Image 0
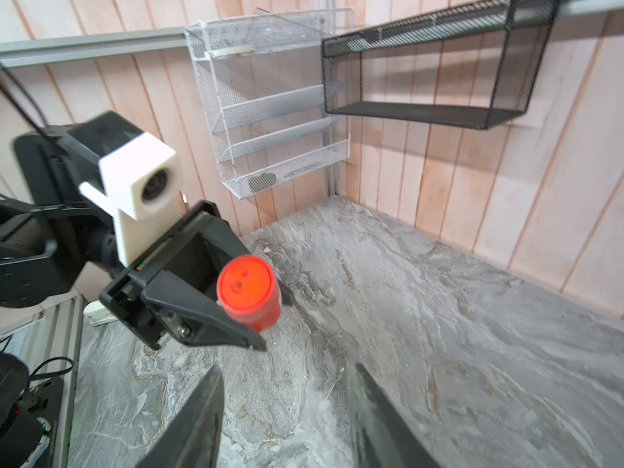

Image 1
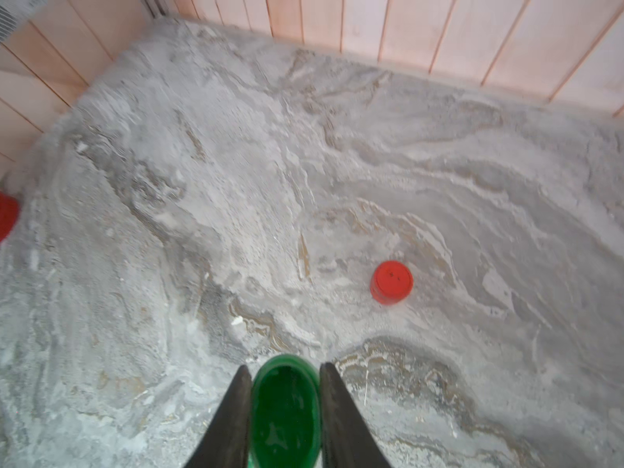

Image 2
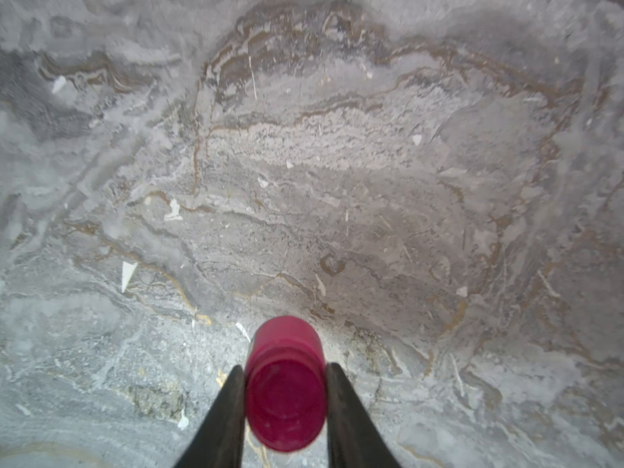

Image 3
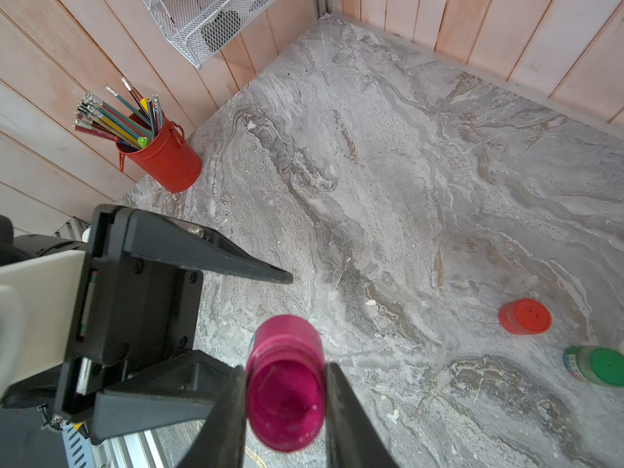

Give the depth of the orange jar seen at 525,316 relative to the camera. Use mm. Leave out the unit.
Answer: 295
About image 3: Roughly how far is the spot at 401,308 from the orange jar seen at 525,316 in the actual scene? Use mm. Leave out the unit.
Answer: 121
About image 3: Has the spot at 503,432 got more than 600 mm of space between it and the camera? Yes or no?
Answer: no
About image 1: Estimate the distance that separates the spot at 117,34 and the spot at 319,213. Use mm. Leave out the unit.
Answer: 589
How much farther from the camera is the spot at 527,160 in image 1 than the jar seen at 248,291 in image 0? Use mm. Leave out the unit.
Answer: 174
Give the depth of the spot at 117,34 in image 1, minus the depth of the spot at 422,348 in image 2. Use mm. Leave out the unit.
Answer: 351
